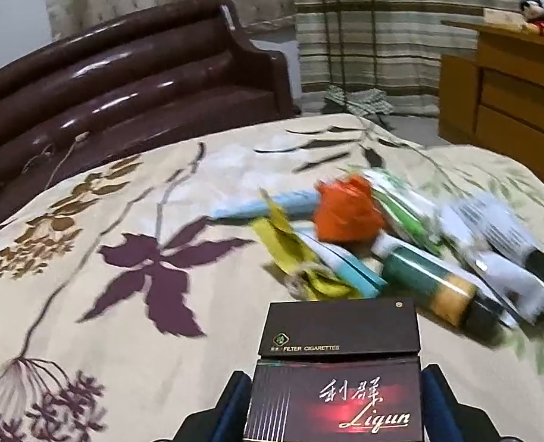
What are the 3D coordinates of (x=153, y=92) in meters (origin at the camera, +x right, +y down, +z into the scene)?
(-0.690, -0.752, 1.939)

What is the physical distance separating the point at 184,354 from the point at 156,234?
131 millimetres

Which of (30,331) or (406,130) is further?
(406,130)

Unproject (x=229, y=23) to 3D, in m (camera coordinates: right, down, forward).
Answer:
(-0.313, -1.257, 2.073)

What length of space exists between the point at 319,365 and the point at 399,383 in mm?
26

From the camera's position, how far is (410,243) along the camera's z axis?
211mm

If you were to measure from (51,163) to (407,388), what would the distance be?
191.9cm

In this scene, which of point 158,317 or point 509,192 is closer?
point 158,317

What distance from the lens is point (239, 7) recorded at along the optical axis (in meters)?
2.140

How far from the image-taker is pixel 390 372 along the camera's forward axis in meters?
0.101

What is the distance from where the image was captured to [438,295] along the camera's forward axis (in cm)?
16.3

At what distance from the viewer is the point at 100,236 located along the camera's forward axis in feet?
1.014

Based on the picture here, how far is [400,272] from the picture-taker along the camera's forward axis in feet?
0.587

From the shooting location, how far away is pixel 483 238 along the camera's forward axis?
0.190 meters

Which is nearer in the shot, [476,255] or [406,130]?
[476,255]

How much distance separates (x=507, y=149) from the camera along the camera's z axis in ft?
4.526

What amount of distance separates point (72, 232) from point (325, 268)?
26.7 cm

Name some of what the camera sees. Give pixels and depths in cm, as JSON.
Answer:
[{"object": "cream floral bedspread", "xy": [32, 304], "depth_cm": 24.5}]
